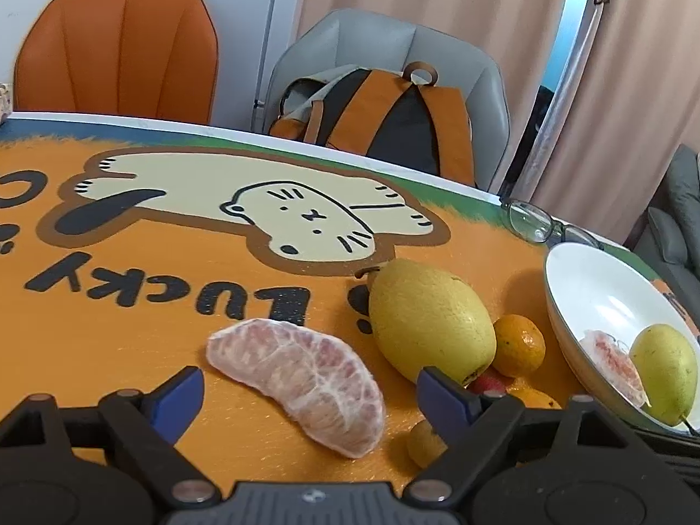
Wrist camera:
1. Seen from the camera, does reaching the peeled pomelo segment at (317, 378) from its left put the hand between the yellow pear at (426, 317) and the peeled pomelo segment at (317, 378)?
no
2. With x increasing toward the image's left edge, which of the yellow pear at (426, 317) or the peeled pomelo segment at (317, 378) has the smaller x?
the yellow pear
